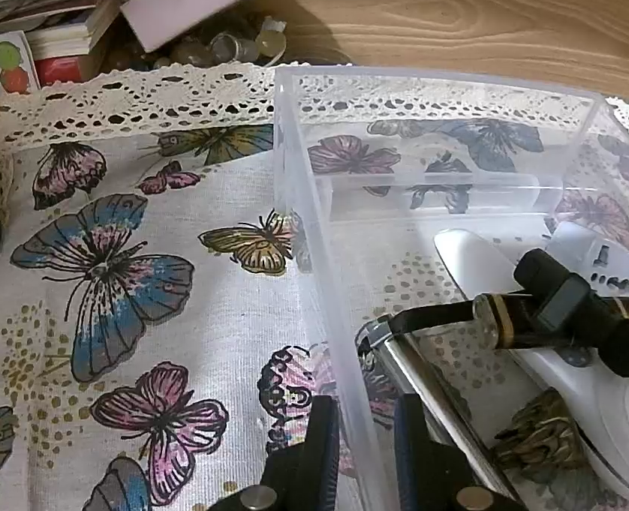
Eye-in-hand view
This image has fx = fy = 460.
> the depth at the spot at (52, 245)?
~19.2 centimeters.
> What depth does the camera see the spot at (221, 86) at?
~22.6 centimeters.
> What distance separates the spot at (113, 491) from the spot at (328, 275)?
~10.5 centimeters.
> What distance is the spot at (72, 458) from the camera at?
~13.8 centimeters.
> How far is the spot at (113, 491) from where the picture was taken?
~13.1 centimeters.
